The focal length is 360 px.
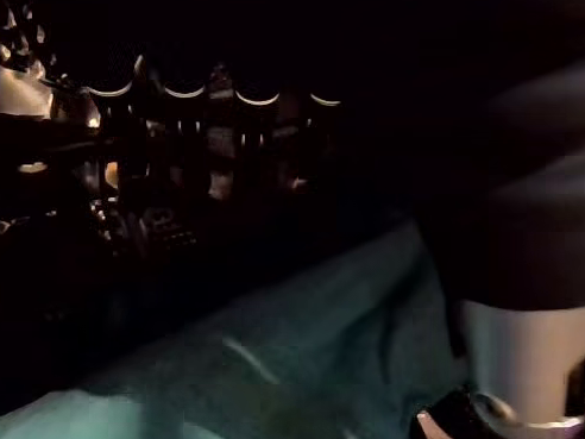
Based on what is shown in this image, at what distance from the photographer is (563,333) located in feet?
0.44

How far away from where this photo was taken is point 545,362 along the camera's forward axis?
0.14 meters

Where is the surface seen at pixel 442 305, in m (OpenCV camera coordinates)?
(0.072, 0.042, 0.179)

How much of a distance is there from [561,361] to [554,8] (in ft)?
0.39

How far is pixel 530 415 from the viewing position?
0.16m

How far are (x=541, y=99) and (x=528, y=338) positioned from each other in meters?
0.09

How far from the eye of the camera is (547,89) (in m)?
0.12

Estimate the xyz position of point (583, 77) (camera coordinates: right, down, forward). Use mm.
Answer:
(86, -42, 113)

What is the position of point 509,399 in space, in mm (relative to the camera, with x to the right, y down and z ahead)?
(91, 76, 157)

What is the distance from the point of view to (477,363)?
0.520 feet

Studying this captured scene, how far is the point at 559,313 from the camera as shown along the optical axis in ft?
0.44

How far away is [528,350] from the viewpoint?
0.14m

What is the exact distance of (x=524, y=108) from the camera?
0.392 ft

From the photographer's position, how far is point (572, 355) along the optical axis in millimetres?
139
